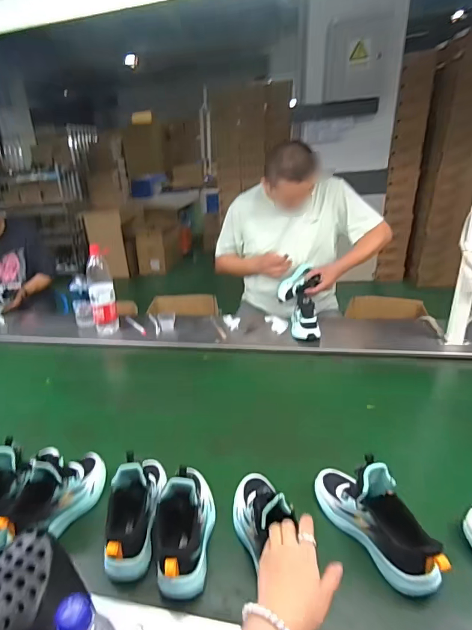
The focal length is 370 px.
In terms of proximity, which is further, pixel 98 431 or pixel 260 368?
pixel 260 368

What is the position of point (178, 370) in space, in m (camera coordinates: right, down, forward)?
(-0.198, 0.182, 1.214)

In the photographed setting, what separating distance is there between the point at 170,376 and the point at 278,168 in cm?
76.9

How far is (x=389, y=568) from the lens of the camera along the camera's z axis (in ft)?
1.914

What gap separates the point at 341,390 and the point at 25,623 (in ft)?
3.511

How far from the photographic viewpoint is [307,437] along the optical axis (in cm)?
126.5

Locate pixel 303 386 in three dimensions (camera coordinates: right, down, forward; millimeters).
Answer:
(212, 237, 1282)

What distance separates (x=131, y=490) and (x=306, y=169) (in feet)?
3.536

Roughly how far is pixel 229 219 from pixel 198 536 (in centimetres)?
122.8

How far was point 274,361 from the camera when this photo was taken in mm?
1286

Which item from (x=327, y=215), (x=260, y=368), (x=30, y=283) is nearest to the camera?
(x=260, y=368)

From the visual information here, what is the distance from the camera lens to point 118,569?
0.546 meters

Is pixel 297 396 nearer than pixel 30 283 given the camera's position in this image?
Yes

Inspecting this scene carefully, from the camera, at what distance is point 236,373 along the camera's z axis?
126.8cm

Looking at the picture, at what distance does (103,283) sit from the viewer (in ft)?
3.984

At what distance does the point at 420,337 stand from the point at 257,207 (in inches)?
31.81

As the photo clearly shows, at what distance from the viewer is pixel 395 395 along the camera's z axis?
1.242 metres

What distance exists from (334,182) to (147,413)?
107.3 cm

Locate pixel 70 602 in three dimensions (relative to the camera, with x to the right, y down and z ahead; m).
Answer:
(-0.151, 0.261, 0.317)

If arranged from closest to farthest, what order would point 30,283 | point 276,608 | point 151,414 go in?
point 276,608 → point 151,414 → point 30,283

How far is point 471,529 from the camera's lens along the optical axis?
639 millimetres

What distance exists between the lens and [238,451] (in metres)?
1.238

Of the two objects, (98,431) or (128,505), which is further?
(98,431)
